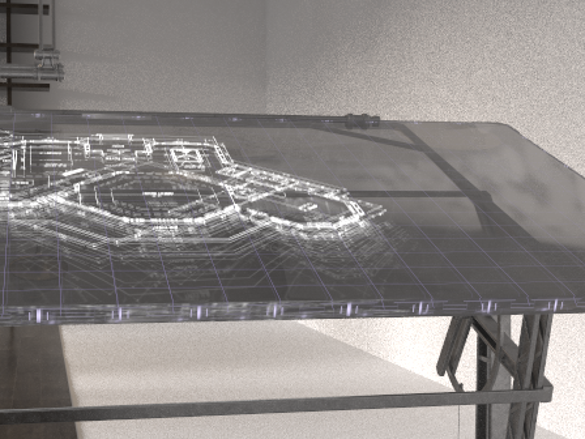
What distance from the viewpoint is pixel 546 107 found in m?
3.88

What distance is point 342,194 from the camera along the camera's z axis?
181cm

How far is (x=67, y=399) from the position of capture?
4501 millimetres

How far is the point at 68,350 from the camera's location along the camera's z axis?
6122mm

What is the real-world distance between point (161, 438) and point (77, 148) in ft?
6.48

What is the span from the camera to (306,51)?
24.3 feet

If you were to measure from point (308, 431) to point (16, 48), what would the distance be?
514 centimetres

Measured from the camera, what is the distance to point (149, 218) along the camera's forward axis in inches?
64.4

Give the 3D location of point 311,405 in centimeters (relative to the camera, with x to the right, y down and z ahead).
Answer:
(3, 26, 161)

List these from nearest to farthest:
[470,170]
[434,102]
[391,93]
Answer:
1. [470,170]
2. [434,102]
3. [391,93]

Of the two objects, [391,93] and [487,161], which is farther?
[391,93]

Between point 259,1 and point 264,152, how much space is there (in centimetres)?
690

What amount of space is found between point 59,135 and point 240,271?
0.68 metres

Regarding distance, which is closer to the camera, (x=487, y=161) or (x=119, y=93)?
(x=487, y=161)

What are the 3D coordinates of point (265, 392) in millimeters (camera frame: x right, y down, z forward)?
(-108, 703, 4684)

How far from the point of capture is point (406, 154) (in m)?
2.06

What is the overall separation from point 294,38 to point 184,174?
600 centimetres

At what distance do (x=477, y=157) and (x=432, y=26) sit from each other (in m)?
3.03

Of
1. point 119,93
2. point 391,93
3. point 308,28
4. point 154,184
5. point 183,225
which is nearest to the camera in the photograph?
point 183,225

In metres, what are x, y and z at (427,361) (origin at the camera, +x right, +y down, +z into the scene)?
(0.60, 0.63, 5.07)

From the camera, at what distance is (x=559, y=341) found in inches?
148

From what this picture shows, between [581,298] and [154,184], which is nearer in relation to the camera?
[581,298]

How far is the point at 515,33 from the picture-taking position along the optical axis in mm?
4137
